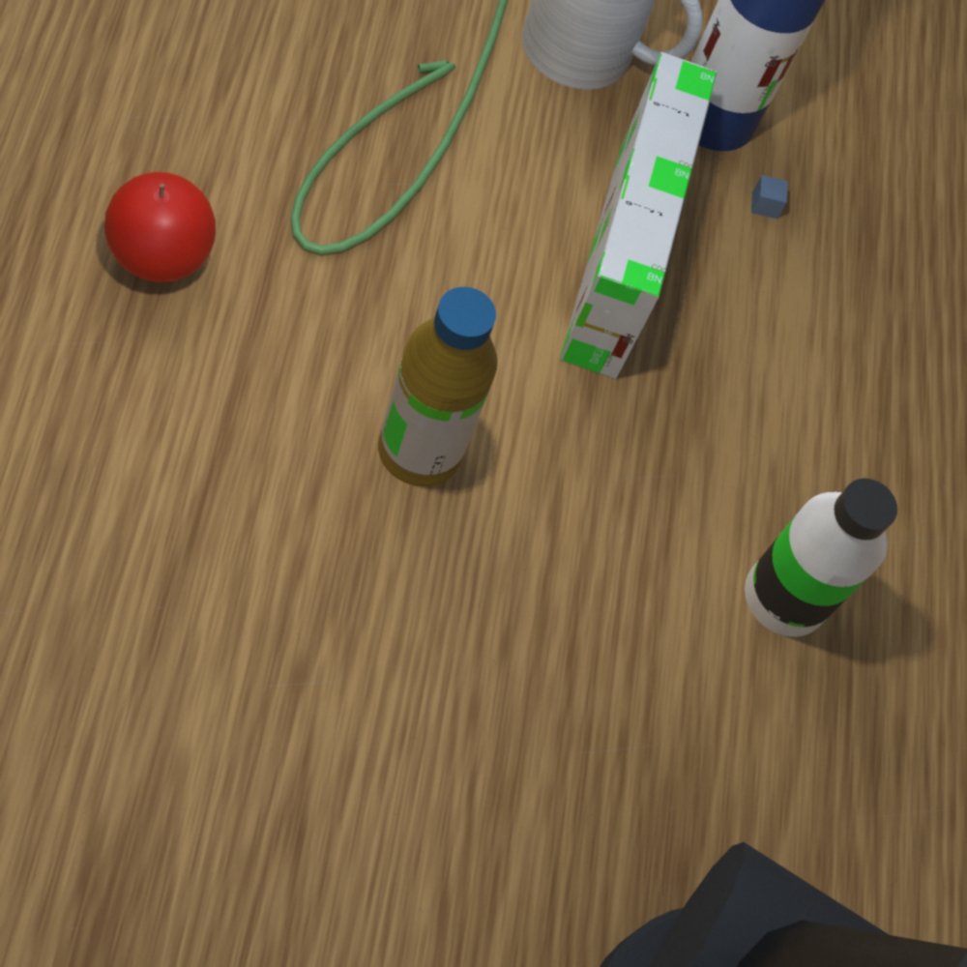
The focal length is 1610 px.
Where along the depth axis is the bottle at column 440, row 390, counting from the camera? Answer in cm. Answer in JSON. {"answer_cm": 84.2}
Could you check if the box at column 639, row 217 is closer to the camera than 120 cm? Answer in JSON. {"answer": true}
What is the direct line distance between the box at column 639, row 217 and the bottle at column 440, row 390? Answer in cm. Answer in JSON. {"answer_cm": 18.2}
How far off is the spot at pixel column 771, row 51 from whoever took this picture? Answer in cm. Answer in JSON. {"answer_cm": 101.2}
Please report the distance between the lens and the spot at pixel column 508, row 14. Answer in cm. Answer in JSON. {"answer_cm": 111.6}
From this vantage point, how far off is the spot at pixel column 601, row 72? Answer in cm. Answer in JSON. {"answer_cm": 108.6}
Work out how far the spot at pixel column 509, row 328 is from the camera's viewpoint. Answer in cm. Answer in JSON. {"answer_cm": 99.6}
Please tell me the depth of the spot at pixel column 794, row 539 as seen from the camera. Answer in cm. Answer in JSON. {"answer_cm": 87.4}
